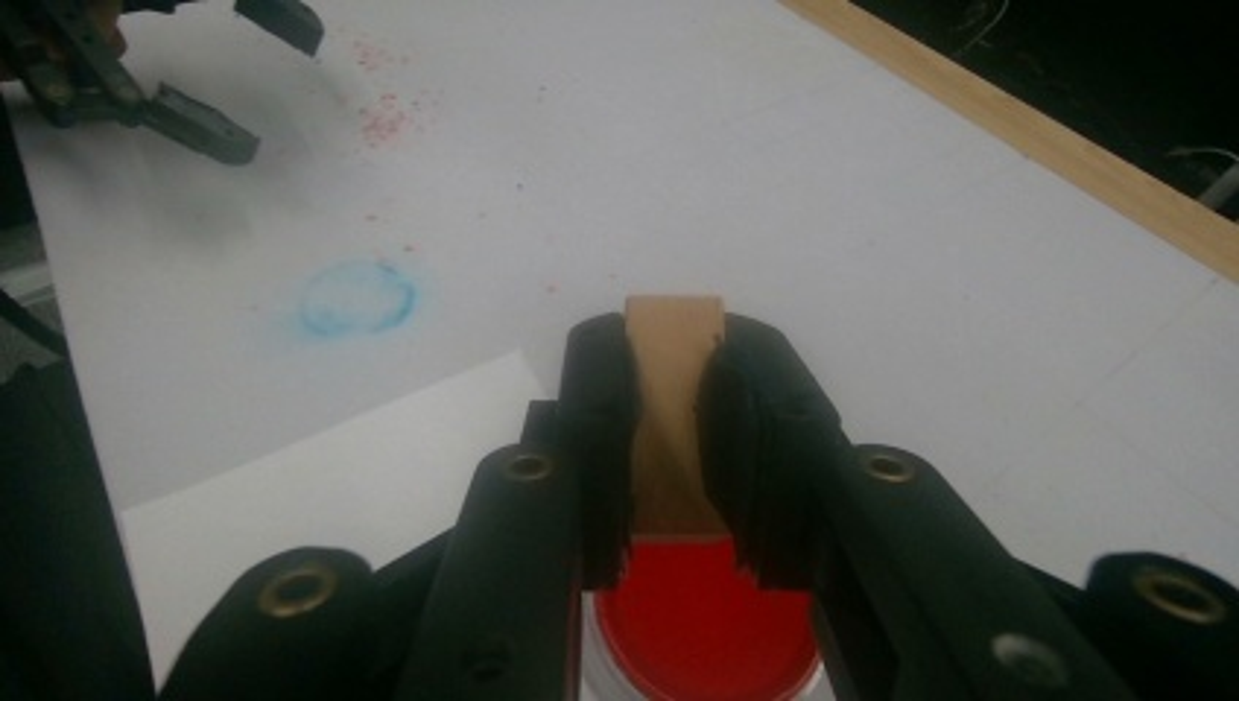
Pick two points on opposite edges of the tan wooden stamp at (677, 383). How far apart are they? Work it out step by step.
Actual span ≈ 3.8 cm
Endpoints: (676, 295), (679, 538)
Span in pixels = √((679 − 676)² + (538 − 295)²) = 243 px
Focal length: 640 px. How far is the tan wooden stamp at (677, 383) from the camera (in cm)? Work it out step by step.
Depth = focal length × actual span / span in pixels = 640 × 3.8 / 243 = 10.0 cm
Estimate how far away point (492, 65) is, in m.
0.404
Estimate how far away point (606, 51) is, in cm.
42.6
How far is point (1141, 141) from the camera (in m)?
1.413
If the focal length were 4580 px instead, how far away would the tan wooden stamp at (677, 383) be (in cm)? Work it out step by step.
Depth = focal length × actual span / span in pixels = 4580 × 3.8 / 243 = 71.6 cm
